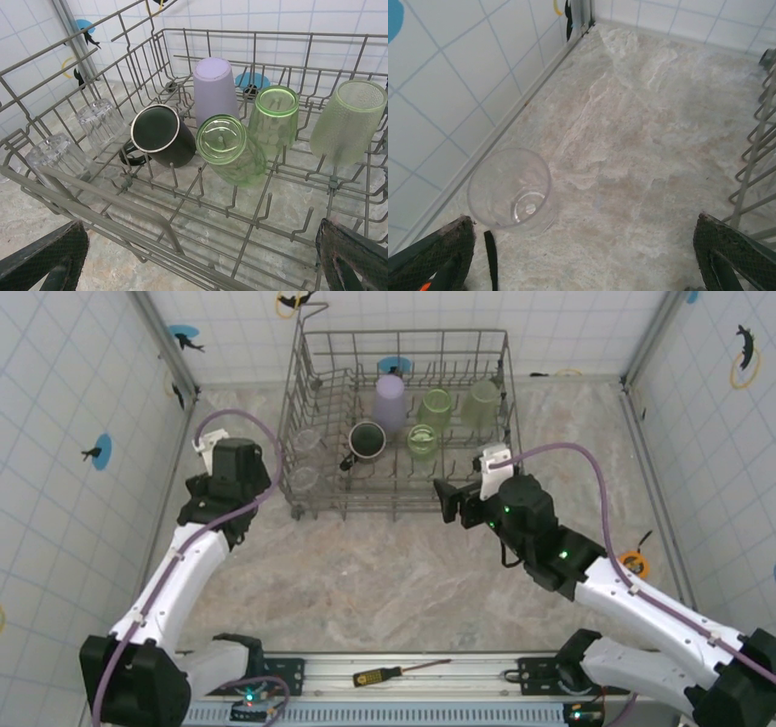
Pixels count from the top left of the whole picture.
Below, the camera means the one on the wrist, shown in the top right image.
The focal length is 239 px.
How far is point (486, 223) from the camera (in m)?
0.23
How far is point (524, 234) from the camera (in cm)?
29.3
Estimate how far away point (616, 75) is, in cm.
41.9
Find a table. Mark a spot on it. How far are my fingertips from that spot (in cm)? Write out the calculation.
Where the fingertips would meet: pixel (584, 228), depth ≈ 9.6 cm
Table: pixel (642, 122), depth ≈ 36.3 cm
Ahead = object depth − fingertip depth = 36.3 − 9.6 = 26.7 cm
Right of the fingertips ≈ 9.3 cm
Down from the fingertips ≈ -7.0 cm
Straight-line distance = √(ahead² + right² + down²) = √(26.7² + 9.3² + (-7.0)²) = 29.1 cm
